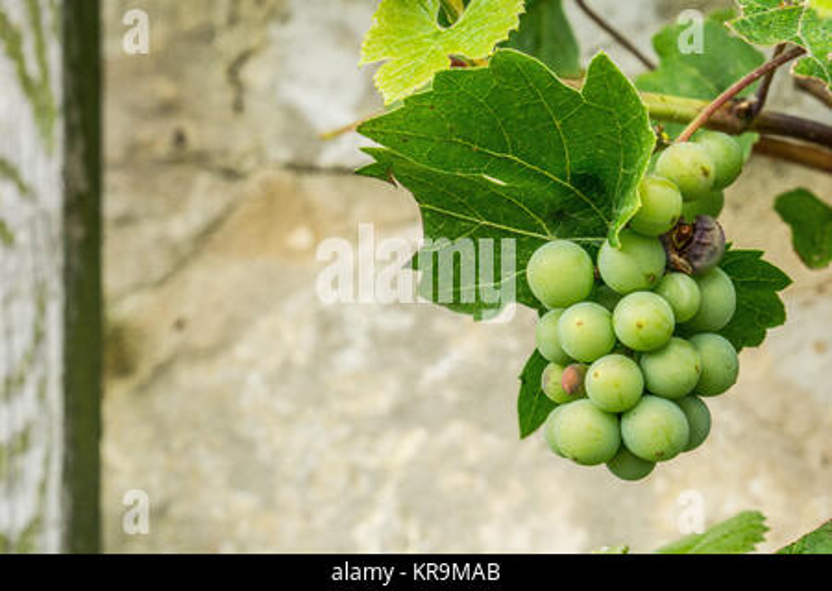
> Tell me how far into the scene the green grape seen at (561,274) sits, measured from the camera. A rough figure will do.
279 mm
> Tell me how far into the scene the grape cluster seen at (642,320) sits, measured from the camera. A rough figure will do.
272 mm
> Tell me how far into the scene the grape leaf seen at (514,161) sits, measured from the camera. A rough figure will do.
291 mm
> Tell me how far into the scene the grape stem seen at (736,91) sits, measured from the camera. A rough figure will do.
304 mm
> Tell me how far into the scene pixel (644,252) sits, measured from the camera. A rough figure will do.
275 mm
> Tell me how far into the scene pixel (440,217) sits, measured from the camera. A rough figure will do.
301 mm
